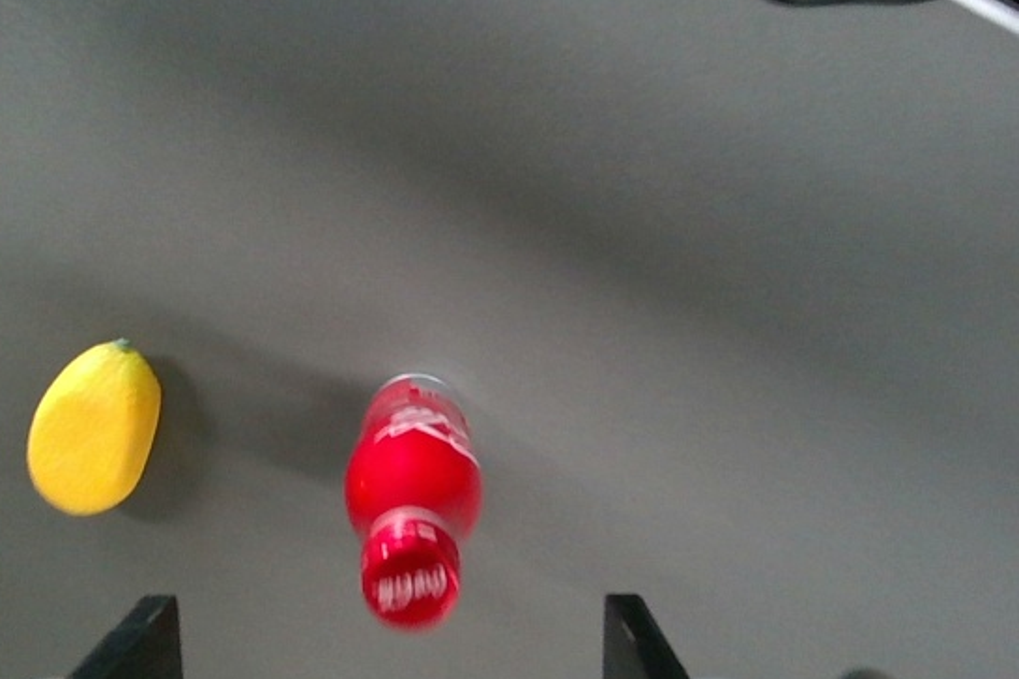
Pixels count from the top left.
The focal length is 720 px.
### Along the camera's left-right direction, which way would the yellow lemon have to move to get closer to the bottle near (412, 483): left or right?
right

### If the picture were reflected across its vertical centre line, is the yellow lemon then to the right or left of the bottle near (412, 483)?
right

